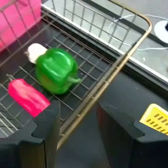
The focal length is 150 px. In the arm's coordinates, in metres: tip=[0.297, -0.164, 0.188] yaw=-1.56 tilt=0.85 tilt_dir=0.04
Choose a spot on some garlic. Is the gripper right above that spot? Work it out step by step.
Garlic: pixel (35, 50)
Going straight down, the gripper lands at: (77, 142)
Gap right in the image ≈ -0.082 m
Gap up in the image ≈ 0.177 m
Image right, in the arm's axes = (cos(yaw), sin(yaw)) = (cos(-1.56), sin(-1.56)) = (0.011, -1.000)
Image up, in the arm's axes = (-sin(yaw), cos(yaw)) = (1.000, 0.011)
Move = gap right · image right + gap up · image up = -0.082 · (0.011, -1.000) + 0.177 · (1.000, 0.011) = (0.176, 0.084) m
Goal = tip + move = (0.297, -0.164) + (0.176, 0.084) = (0.473, -0.080) m
Distance to move = √(0.176² + 0.084²) = 0.195 m
Lined up (within 0.02 m)? 0.195 ≥ 0.02, so no
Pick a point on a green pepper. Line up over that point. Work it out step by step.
Green pepper: pixel (55, 70)
Going straight down, the gripper lands at: (77, 142)
Gap right in the image ≈ -0.036 m
Gap up in the image ≈ 0.109 m
Image right, in the arm's axes = (cos(yaw), sin(yaw)) = (cos(-1.56), sin(-1.56)) = (0.011, -1.000)
Image up, in the arm's axes = (-sin(yaw), cos(yaw)) = (1.000, 0.011)
Move = gap right · image right + gap up · image up = -0.036 · (0.011, -1.000) + 0.109 · (1.000, 0.011) = (0.109, 0.037) m
Goal = tip + move = (0.297, -0.164) + (0.109, 0.037) = (0.406, -0.127) m
Distance to move = √(0.109² + 0.037²) = 0.115 m
Lined up before the move (within 0.02 m)? 0.115 ≥ 0.02, so no
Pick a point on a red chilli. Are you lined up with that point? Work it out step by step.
Red chilli: pixel (28, 97)
Going straight down, the gripper lands at: (77, 142)
Gap right in the image ≈ -0.088 m
Gap up in the image ≈ 0.075 m
Image right, in the arm's axes = (cos(yaw), sin(yaw)) = (cos(-1.56), sin(-1.56)) = (0.011, -1.000)
Image up, in the arm's axes = (-sin(yaw), cos(yaw)) = (1.000, 0.011)
Move = gap right · image right + gap up · image up = -0.088 · (0.011, -1.000) + 0.075 · (1.000, 0.011) = (0.074, 0.089) m
Goal = tip + move = (0.297, -0.164) + (0.074, 0.089) = (0.371, -0.075) m
Distance to move = √(0.074² + 0.089²) = 0.116 m
Lined up (within 0.02 m)? 0.116 ≥ 0.02, so no
